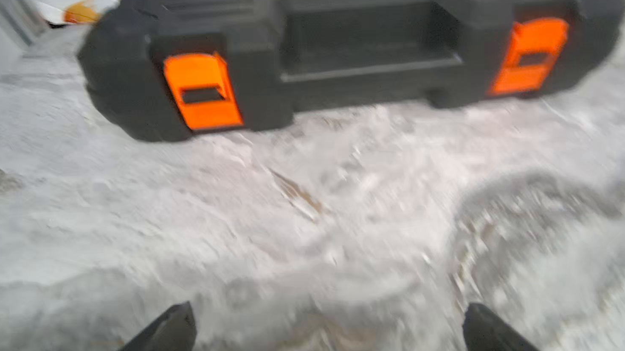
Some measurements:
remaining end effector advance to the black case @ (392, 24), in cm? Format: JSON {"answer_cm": 16.8}
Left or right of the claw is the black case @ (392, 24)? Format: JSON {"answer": "right"}
